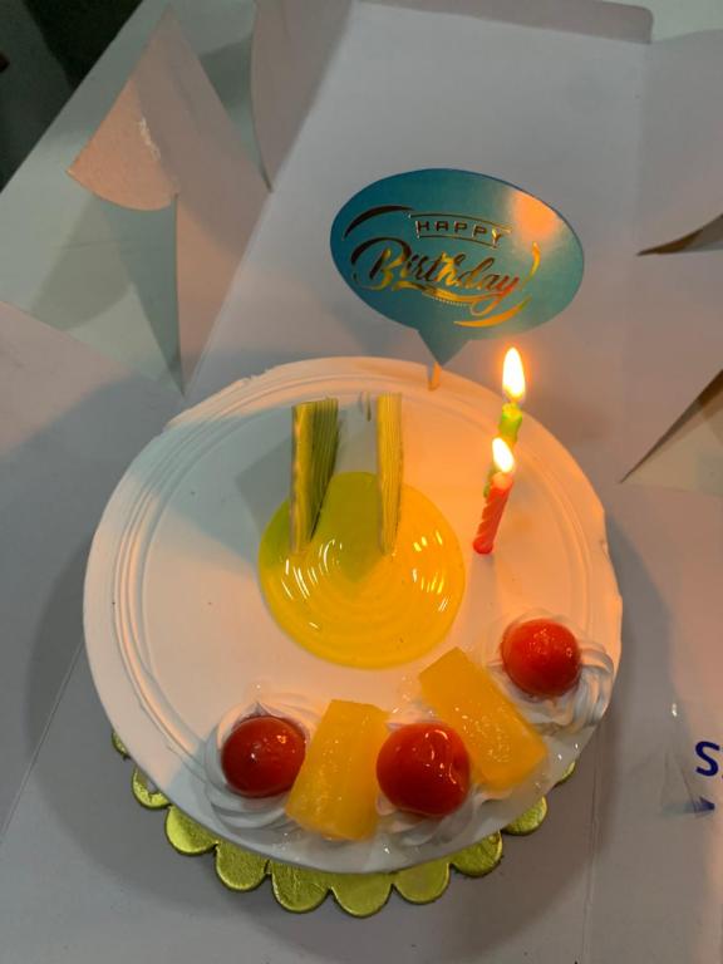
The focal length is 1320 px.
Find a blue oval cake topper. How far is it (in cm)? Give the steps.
Location: (457, 256)
Endpoints: (332, 234), (580, 276)
Size in the image = sqrt((580 - 332)**2 + (276 - 234)**2) = 252 px
True size ~ 10.3 cm
Depth = focal length * true size / size in the image = 1320 * 10.3 / 252 = 54.0 cm
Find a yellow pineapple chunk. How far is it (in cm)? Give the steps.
Location: (483, 721)
Endpoints: (437, 660), (526, 777)
Size in the image = sqrt((526 - 437)**2 + (777 - 660)**2) = 147 px
True size ~ 4.7 cm
Depth = focal length * true size / size in the image = 1320 * 4.7 / 147 = 42.2 cm
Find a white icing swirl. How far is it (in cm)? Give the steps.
Location: (215, 773)
Endpoints: (231, 826), (275, 696)
Size in the image = sqrt((275 - 231)**2 + (826 - 696)**2) = 137 px
True size ~ 4.3 cm
Depth = focal length * true size / size in the image = 1320 * 4.3 / 137 = 41.4 cm
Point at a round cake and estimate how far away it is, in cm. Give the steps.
Location: (349, 621)
Endpoints: (85, 584), (616, 659)
Size in the image = sqrt((616 - 85)**2 + (659 - 584)**2) = 536 px
True size ~ 18.4 cm
Depth = focal length * true size / size in the image = 1320 * 18.4 / 536 = 45.3 cm
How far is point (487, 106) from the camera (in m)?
0.637
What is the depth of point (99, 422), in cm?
54.6
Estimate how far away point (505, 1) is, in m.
0.670
